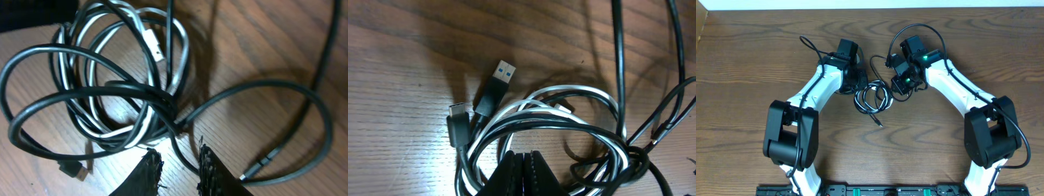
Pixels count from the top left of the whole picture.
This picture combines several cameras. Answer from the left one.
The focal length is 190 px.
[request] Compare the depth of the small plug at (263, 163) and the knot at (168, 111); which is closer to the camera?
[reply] The knot.
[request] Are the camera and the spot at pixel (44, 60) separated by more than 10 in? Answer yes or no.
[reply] No.
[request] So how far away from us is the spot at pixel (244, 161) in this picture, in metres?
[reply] 0.152 m.
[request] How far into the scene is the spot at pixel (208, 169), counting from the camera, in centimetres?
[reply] 7.6 cm.
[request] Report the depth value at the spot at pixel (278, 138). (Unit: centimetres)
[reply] 14.2 cm.
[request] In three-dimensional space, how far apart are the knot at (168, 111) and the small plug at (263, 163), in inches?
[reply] 3.5 in.
